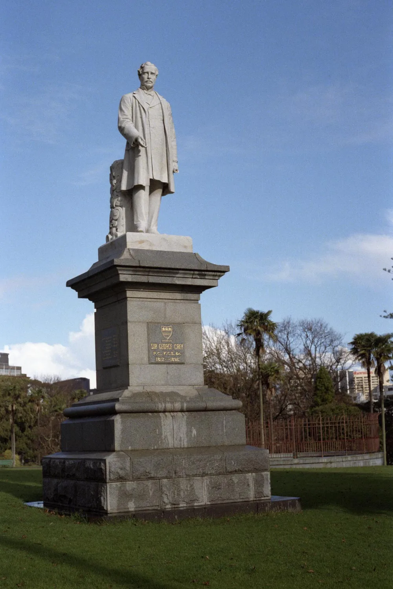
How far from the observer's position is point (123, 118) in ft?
40.3

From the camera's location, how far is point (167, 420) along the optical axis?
10.6 meters

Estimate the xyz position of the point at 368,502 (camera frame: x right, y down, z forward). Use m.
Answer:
(2.82, 3.41, 12.34)

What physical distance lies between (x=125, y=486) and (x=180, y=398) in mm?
1664

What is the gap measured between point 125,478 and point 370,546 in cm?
328

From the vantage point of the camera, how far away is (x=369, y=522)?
9883mm

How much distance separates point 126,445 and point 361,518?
11.0 ft

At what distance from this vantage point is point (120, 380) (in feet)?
36.7

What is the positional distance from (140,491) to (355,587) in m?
4.10

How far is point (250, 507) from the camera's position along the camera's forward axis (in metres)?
10.6

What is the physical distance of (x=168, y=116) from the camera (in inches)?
496

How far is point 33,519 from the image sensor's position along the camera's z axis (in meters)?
9.98

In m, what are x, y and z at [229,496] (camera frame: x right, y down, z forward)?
(0.46, 2.83, 10.52)

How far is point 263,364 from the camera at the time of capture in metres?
43.3

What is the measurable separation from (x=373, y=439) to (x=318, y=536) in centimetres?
2449

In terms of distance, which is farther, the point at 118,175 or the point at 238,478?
the point at 118,175

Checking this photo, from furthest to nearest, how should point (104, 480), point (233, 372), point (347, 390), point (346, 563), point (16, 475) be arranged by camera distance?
point (347, 390), point (233, 372), point (16, 475), point (104, 480), point (346, 563)

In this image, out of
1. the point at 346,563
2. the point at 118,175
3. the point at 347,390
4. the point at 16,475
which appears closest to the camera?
the point at 346,563

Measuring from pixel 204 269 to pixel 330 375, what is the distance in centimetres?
4606

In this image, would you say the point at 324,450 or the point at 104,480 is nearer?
the point at 104,480

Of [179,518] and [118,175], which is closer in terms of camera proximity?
[179,518]

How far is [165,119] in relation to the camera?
494 inches

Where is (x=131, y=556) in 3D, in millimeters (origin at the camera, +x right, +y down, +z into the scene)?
(-650, 2633, 7555)
